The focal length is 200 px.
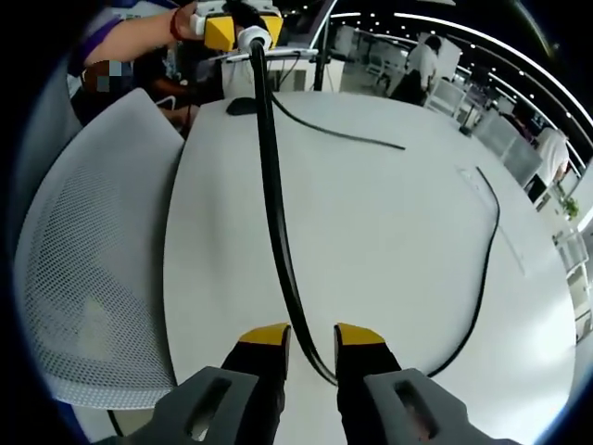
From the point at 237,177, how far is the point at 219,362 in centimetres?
22.8

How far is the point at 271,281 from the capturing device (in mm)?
180

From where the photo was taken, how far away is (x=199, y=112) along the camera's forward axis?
40.9 cm

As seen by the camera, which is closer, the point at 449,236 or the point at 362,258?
the point at 362,258

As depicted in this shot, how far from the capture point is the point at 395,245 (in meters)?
0.21

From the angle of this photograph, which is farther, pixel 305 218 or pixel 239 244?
pixel 305 218

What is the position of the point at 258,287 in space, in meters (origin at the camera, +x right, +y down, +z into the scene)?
(-0.043, 0.053, 0.175)

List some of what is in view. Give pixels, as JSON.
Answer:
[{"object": "mesh chair", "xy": [94, 241]}]

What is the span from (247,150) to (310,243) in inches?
7.85

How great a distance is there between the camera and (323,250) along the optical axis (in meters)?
0.20

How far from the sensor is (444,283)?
7.47 inches

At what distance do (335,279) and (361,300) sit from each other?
3.3 centimetres

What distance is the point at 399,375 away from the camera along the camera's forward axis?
0.05 meters

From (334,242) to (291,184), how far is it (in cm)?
10.1

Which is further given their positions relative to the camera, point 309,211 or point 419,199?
point 419,199

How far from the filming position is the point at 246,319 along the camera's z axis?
0.513 feet

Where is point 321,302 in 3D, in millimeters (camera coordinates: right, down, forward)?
(16, 66, 172)

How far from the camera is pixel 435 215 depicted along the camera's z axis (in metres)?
0.25
